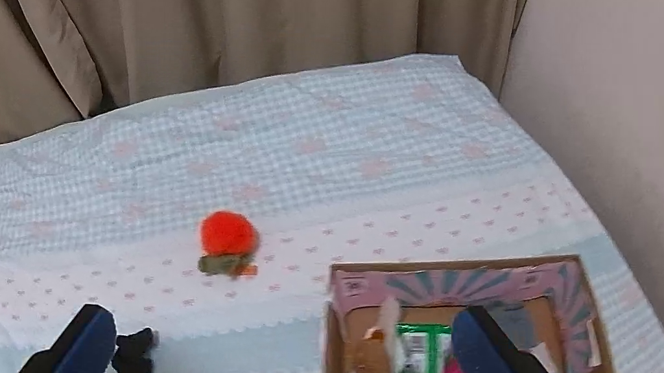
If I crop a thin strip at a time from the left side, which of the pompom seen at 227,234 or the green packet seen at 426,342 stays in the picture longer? the green packet
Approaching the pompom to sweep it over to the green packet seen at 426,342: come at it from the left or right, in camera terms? left
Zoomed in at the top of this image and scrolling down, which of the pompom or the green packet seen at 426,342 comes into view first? the pompom
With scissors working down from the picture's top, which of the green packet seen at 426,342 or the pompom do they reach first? the pompom
